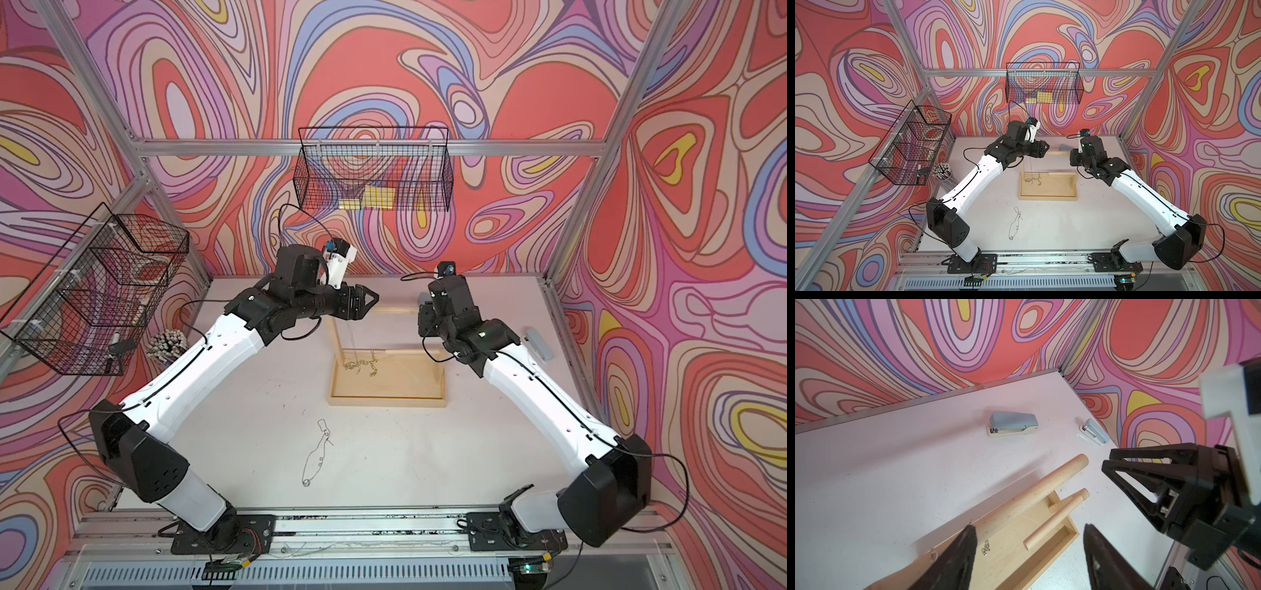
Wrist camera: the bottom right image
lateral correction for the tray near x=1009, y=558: Left.
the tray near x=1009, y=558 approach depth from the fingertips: 5.6 inches.
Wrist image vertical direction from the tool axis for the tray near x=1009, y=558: Down.
